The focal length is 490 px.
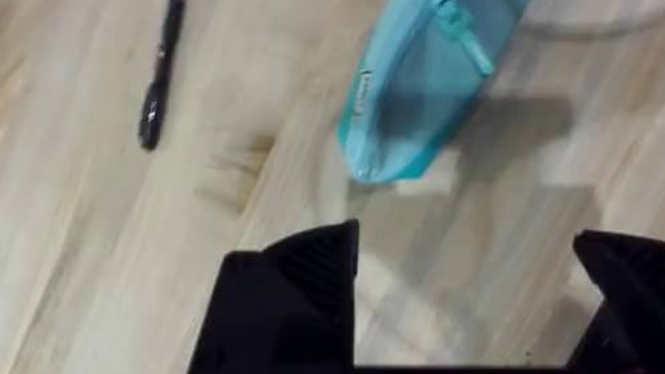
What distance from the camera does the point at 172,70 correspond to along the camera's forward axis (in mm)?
421

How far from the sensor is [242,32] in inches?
16.02

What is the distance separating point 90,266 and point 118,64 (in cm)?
18.1

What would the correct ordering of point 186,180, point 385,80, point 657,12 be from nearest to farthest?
point 385,80, point 657,12, point 186,180

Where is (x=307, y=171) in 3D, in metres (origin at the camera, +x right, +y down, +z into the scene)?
(-0.020, -0.013, 0.404)

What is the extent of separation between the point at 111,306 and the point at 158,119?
6.87 inches

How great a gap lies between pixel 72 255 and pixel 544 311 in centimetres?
41.1

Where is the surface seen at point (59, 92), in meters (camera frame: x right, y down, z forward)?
(-0.239, -0.082, 0.443)

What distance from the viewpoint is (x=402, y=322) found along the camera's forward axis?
1.305 ft

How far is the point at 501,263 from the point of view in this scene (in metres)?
0.379

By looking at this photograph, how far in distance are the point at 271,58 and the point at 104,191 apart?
190 millimetres

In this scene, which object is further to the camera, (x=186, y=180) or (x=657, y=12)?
(x=186, y=180)

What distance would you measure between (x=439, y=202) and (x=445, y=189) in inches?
0.45

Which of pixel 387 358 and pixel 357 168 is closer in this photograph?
pixel 357 168

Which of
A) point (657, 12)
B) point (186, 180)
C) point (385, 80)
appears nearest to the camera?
point (385, 80)

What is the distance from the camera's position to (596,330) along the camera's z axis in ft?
1.186

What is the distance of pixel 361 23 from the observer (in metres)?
0.388

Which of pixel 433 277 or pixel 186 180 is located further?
pixel 186 180

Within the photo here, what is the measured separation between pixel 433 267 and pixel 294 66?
0.199 meters

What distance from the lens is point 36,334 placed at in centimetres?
46.5

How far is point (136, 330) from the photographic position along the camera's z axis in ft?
1.460

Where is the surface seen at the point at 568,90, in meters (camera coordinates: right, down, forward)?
(0.179, -0.073, 0.361)

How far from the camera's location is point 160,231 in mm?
434
